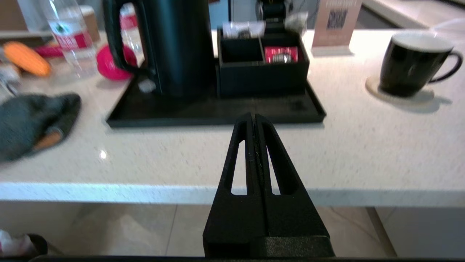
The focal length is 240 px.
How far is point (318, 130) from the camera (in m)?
0.368
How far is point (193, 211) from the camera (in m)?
1.226
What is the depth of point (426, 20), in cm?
75.9
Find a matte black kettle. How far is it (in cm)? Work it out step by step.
Pixel: (181, 47)
Endpoints: (110, 50), (212, 50)
Size in pixels = 212 - 110 = 102 px
Actual size: about 17.1 cm
Distance = focal length * actual size / size in pixels = 240 * 17.1 / 102 = 40.2 cm
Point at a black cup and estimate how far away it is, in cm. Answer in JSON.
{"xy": [407, 62], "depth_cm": 39.6}
